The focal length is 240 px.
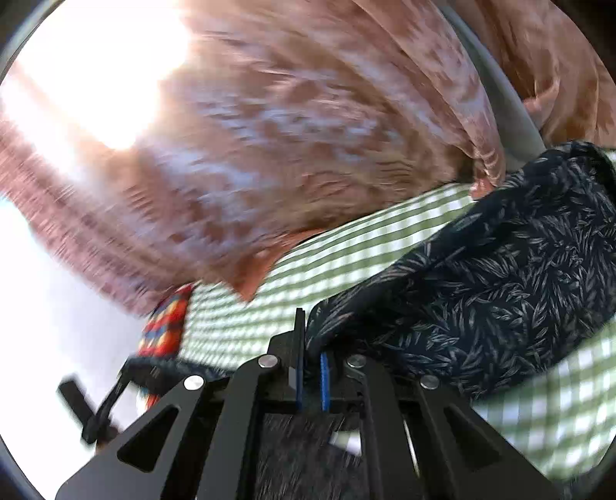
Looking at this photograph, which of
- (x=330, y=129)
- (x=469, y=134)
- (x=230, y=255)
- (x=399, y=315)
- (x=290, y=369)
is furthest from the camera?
(x=230, y=255)

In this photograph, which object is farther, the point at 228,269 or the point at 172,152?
the point at 228,269

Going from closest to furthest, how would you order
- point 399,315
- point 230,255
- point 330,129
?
point 399,315, point 330,129, point 230,255

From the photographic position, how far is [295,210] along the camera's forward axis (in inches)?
16.35

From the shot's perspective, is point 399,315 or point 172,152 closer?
point 399,315

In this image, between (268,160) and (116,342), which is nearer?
(268,160)

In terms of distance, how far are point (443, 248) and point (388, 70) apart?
168 millimetres

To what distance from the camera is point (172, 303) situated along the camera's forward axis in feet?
2.176

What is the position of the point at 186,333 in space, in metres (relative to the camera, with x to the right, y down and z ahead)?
(-0.345, 0.215, 0.589)

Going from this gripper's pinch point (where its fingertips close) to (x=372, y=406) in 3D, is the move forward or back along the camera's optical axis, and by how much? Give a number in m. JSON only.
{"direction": "back", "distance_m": 0.074}

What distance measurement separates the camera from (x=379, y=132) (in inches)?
10.21

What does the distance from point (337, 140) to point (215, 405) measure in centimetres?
30.9

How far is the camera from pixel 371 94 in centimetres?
21.5

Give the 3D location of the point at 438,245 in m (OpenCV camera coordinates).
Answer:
(0.065, -0.006, 0.106)

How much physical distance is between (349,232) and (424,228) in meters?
0.122

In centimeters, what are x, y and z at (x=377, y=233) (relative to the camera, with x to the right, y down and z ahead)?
(9.5, -3.3, 31.2)

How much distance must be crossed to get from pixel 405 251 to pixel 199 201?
0.363m

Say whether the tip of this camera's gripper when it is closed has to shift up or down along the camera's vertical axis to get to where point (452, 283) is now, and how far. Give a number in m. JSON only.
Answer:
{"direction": "up", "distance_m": 0.023}

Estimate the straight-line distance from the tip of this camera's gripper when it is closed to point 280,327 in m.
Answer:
0.226

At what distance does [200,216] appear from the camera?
0.416m

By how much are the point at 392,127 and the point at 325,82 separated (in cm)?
9.7

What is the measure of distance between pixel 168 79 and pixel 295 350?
1.172 feet

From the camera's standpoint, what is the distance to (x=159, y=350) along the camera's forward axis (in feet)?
1.789

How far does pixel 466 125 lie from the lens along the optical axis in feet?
0.526

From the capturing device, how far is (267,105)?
247 millimetres

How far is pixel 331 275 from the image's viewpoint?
0.331 meters

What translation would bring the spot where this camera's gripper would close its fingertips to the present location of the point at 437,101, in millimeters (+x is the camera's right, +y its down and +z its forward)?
(119, -181, 30)
